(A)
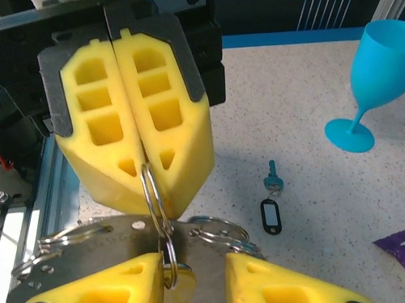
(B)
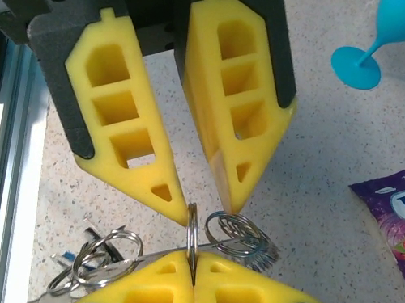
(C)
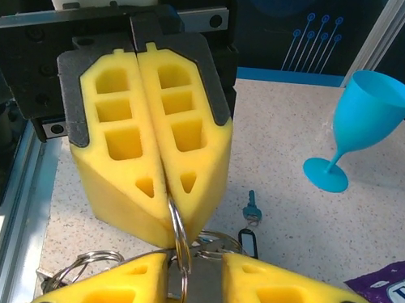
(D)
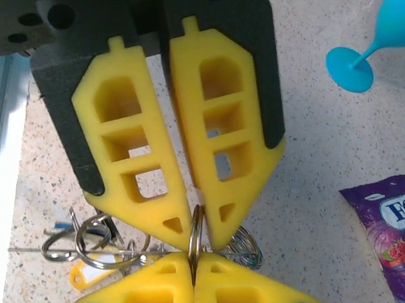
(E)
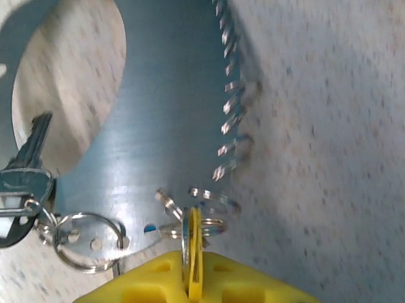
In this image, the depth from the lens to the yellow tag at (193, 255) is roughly 7.5 centimetres.
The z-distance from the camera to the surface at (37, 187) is 11.3 centimetres.
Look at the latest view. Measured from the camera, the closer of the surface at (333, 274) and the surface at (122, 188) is the surface at (122, 188).
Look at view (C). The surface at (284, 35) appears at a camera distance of 73.6 centimetres.
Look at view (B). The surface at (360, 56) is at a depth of 46.3 centimetres.
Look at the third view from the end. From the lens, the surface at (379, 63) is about 79.8 centimetres away.
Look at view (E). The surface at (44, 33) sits 17.0 centimetres from the camera.
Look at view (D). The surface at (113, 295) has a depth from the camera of 6.7 centimetres.
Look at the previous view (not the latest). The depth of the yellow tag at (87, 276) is 26.6 centimetres.
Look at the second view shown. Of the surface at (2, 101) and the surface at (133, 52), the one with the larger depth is the surface at (2, 101).
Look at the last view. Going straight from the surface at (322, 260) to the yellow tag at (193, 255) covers 13.8 centimetres.
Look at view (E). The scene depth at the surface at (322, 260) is 18.6 centimetres.
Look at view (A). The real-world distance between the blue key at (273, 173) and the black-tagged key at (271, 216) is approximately 7.0 centimetres.
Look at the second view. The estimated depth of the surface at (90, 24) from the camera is 8.2 centimetres.
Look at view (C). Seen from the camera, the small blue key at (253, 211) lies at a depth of 42.6 centimetres.
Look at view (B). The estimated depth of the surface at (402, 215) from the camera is 34.1 centimetres.
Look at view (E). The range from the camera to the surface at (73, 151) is 16.5 centimetres.
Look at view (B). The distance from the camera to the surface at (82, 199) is 31.0 centimetres.
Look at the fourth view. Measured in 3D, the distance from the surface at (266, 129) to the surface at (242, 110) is 0.8 centimetres.
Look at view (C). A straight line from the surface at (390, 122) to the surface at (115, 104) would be 39.6 centimetres long.
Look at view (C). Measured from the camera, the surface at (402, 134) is 67.2 centimetres away.
